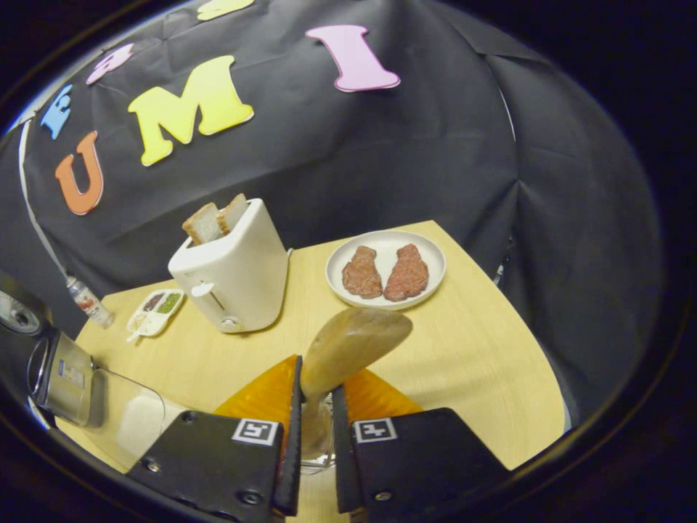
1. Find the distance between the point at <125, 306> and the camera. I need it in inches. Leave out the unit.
17.2
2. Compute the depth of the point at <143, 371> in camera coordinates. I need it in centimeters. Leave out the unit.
25.4
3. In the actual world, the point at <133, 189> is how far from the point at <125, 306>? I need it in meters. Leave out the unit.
0.400
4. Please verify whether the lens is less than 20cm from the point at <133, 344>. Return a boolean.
False
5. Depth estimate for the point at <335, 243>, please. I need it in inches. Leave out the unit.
19.6
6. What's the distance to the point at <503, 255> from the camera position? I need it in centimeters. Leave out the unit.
75.5
